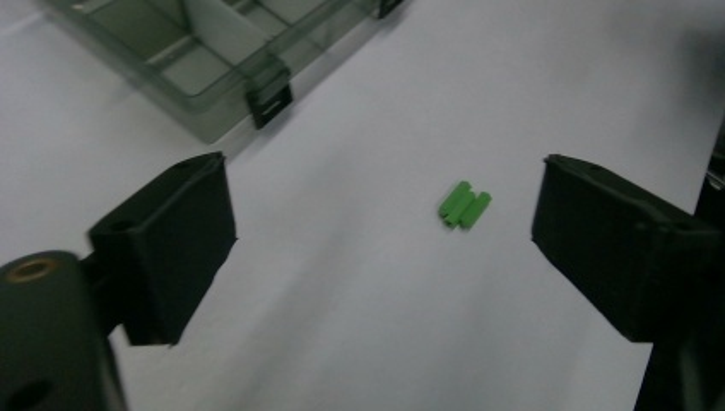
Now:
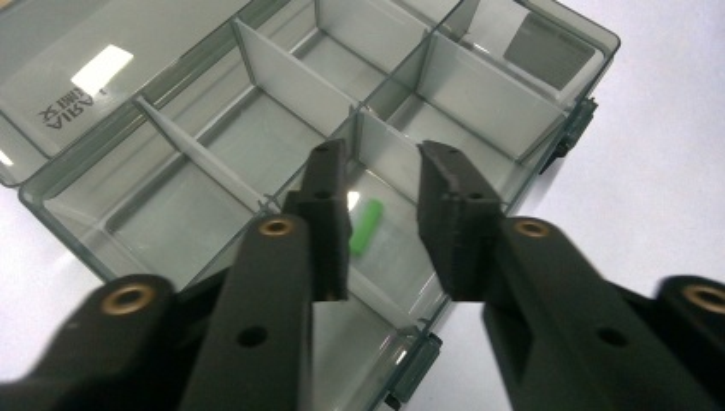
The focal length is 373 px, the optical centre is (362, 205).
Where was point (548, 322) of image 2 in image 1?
on the gripper
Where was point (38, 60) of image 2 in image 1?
out of view
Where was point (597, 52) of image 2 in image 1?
out of view
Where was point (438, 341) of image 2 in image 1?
[287, 69]
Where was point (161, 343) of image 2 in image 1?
on the gripper
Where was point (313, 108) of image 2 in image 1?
out of view
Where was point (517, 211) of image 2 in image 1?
[366, 42]
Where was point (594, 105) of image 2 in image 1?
out of view
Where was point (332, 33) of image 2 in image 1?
out of view
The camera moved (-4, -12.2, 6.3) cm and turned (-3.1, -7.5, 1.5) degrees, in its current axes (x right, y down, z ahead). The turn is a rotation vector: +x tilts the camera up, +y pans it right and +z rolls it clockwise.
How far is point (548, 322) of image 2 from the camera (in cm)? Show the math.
Match in image 1: it moves with the camera, so can't triangulate
Estimated depth: about 5.7 cm
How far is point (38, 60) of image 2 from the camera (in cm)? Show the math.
Match in image 1: out of view, so can't triangulate
Estimated depth: about 17.7 cm
